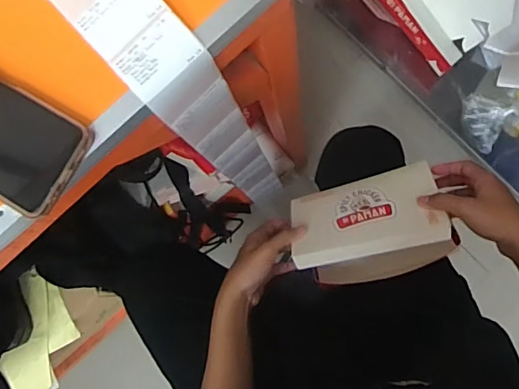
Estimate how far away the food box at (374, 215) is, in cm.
58.0
